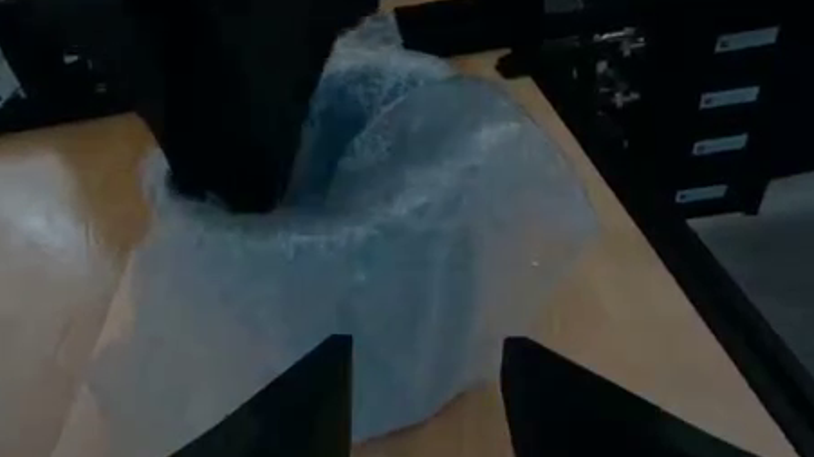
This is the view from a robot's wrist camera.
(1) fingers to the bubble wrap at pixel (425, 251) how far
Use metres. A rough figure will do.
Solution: Right now, the bubble wrap at pixel (425, 251) is 0.04 m from the gripper tips.
